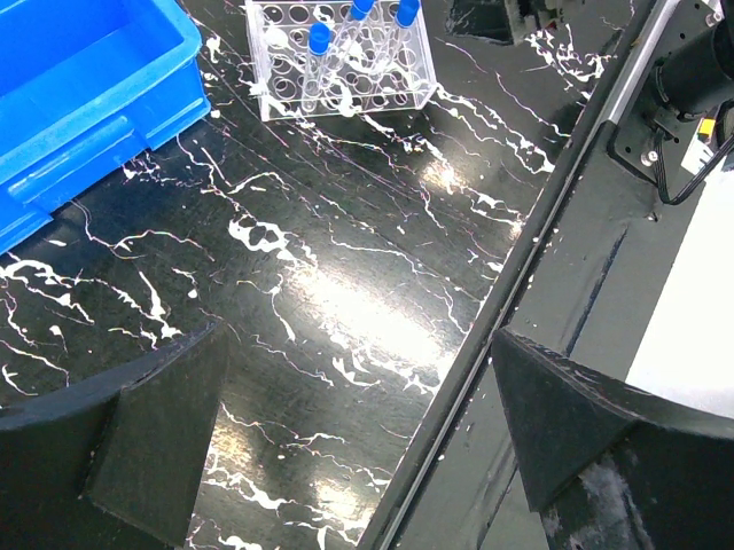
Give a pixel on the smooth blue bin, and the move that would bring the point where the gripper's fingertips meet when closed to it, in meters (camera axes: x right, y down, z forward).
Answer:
[92,103], offset (-0.147, -0.114, 0.088)

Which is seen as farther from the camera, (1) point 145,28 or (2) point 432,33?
(2) point 432,33

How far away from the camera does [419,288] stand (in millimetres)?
356

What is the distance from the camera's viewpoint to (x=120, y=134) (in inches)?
10.40

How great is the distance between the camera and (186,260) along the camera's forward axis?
1.050 ft

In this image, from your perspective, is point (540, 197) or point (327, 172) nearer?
point (327, 172)

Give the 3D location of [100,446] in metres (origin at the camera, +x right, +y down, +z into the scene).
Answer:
(-0.045, 0.028, 0.075)

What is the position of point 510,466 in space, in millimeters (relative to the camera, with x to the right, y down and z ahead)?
(114, 151, 357)

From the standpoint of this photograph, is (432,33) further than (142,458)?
Yes

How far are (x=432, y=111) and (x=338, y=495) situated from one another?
0.313 meters

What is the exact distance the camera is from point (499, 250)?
37.5 cm

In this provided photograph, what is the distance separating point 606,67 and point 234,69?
0.339 meters

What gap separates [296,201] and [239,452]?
0.188 metres

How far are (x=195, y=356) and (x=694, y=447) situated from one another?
10.6 centimetres

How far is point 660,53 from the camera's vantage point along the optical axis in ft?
1.374

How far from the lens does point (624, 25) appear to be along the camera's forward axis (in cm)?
42.8

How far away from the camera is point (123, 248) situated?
0.312m

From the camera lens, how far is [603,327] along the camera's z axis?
385 mm
